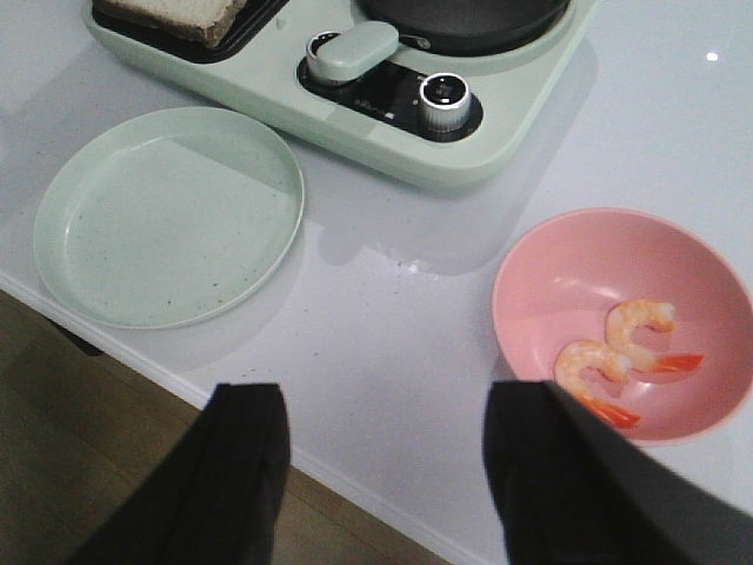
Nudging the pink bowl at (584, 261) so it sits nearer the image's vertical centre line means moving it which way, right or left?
left

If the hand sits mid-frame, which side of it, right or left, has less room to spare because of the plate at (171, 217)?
left

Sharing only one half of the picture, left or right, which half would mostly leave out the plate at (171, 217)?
right

